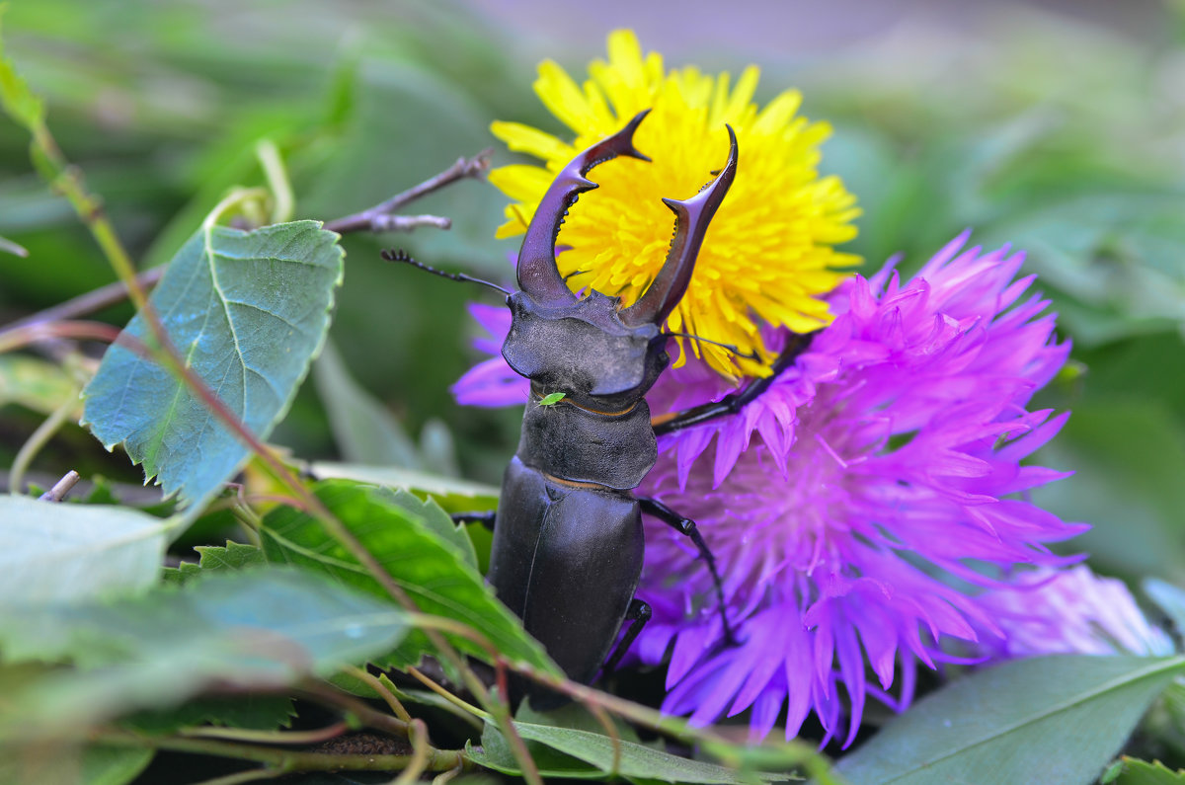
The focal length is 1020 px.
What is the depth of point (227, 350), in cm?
8.9
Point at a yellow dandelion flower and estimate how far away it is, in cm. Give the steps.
Position in the image: (681, 151)
Edges: (535, 90), (830, 289)
Size in the image = sqrt((830 - 535)^2 + (289 - 90)^2) = 356 px
Actual size: about 3.4 cm
Depth = focal length * actual size / size in the image = 1020 * 3.4 / 356 = 9.7 cm
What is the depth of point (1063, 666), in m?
0.103
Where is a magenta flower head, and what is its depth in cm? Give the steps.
Position in the image: (853, 496)
Edges: (673, 709), (1029, 277)
Size in the image = sqrt((1029 - 673)^2 + (709 - 277)^2) = 560 px
Actual size: about 5.4 cm
Depth = focal length * actual size / size in the image = 1020 * 5.4 / 560 = 9.8 cm
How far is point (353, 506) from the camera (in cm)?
8.1
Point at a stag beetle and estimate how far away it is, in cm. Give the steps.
Position in the image: (592, 432)
Edges: (559, 703), (630, 119)
Size in the image = sqrt((630 - 559)^2 + (703 - 119)^2) = 588 px
Actual size: about 5.4 cm
Depth = focal length * actual size / size in the image = 1020 * 5.4 / 588 = 9.4 cm
